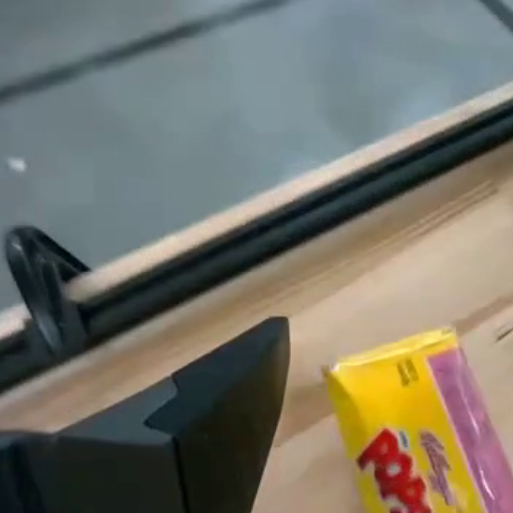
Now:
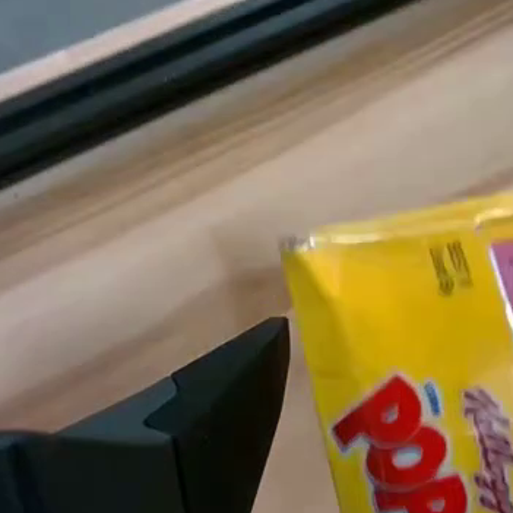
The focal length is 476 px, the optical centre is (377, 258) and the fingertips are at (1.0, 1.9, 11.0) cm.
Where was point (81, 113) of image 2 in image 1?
[185, 279]
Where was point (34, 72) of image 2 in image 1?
[155, 252]
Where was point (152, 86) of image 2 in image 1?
[232, 260]
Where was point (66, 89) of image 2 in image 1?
[177, 265]
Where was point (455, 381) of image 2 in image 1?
[415, 429]
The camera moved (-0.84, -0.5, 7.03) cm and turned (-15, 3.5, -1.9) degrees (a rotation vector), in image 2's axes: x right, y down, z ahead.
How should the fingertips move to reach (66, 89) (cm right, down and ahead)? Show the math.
In image 1: (177, 265)
Lens distortion: small
With the camera's turn undone = (177, 265) rotated by (15, -3.5, 1.9) degrees = (136, 129)
Disparity in x = 136 − 66 = 70 px
Pixels from centre = 136 − 377 = -241 px
Depth = (focal length × move right − pixels from centre × move ahead) / disparity = (476 × (-0.84) − (-241) × 7.03) / 70 = (-399.84 − (-1694.23)) / 70 = 1294.39 / 70 = 18.5 cm
Right of the camera ≈ -12.3 cm
Down from the camera ≈ -6.6 cm
Offset = (right, down, depth) − fingertips = (-12.3, -6.6, 18.5) − (1.0, 1.9, 11.0) = (-13.3, -8.5, 7.5) cm
Is that point where the fingertips would close? no
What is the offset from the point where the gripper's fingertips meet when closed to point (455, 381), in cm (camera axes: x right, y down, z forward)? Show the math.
In image 1: (415, 429)
Lens distortion: small
With the camera's turn undone = (415, 429) rotated by (15, -3.5, 1.9) degrees = (381, 298)
Disparity in y = 298 − 381 = -83 px
Pixels from centre = 298 − 258 = 40 px
Depth = (focal length × move down − pixels from centre × move ahead) / disparity = (476 × (-0.5) − 40 × 7.03) / (-83) = (-238 − 281.2) / (-83) = -519.2 / (-83) = 6.3 cm
Right of the camera = (x − centre x) × depth / focal length = (455 − 377) × 6.3 / 476 = 1.0 cm
Down from the camera = (y − centre y) × depth / focal length = (381 − 258) × 6.3 / 476 = 1.6 cm
Offset = (right, down, depth) − fingertips = (1.0, 1.6, 6.3) − (1.0, 1.9, 11.0) = (0.0, -0.3, -4.7) cm
Is that point where the fingertips would close? no
